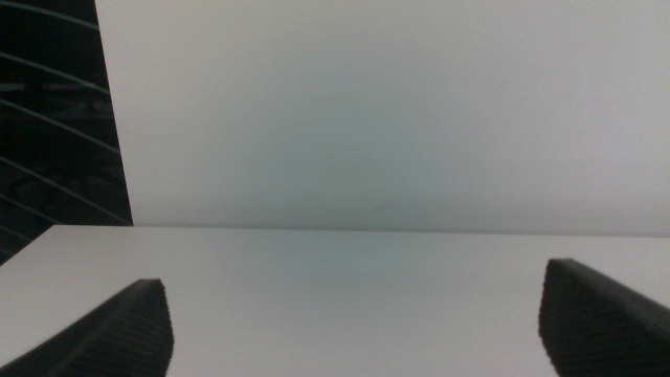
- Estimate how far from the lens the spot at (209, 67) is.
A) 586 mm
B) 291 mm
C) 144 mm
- A) 586 mm
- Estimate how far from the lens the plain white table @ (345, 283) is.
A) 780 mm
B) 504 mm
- B) 504 mm
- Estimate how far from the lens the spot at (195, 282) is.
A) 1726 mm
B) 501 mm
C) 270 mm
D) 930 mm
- B) 501 mm
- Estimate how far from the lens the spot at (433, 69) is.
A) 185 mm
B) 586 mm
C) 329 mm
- B) 586 mm
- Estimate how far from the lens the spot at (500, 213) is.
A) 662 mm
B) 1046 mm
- A) 662 mm
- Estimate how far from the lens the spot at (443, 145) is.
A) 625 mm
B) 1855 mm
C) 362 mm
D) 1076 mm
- A) 625 mm
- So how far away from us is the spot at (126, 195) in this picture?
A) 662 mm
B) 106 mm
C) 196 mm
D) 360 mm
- A) 662 mm
